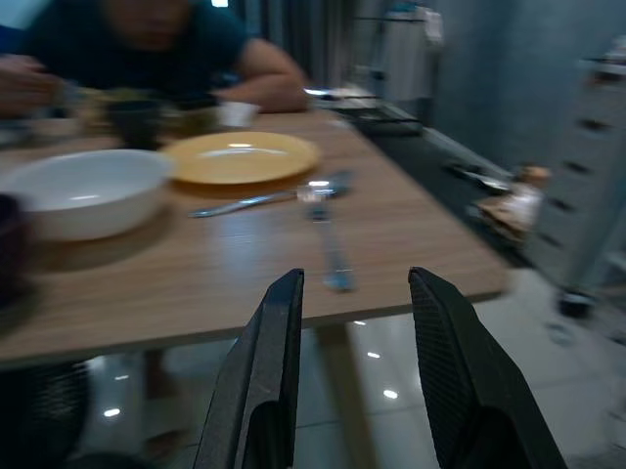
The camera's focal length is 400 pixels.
**Check whether the distance from the camera to point x=293, y=416 exceeds 4.9 cm. Answer yes or no.**
Yes.

**Check whether the distance from the camera to point x=57, y=325 exceeds 20 cm. Answer yes or no.**
Yes.

**Check whether the distance from the camera to point x=482, y=262 exceeds 24 cm. Answer yes or no.**
Yes.

**Check whether the distance from the camera to point x=423, y=219 exceeds 20 cm. Answer yes or no.**
Yes.

**Check whether the distance from the camera to point x=419, y=327 exceeds 6 cm. Answer yes or no.**
Yes.

**Check whether the distance from the camera to point x=219, y=217 exceeds 32 cm. Answer yes or no.**
Yes.

**how far away is point x=373, y=304 from point x=57, y=325
A rough figure will do.**
The distance is about 26 cm.

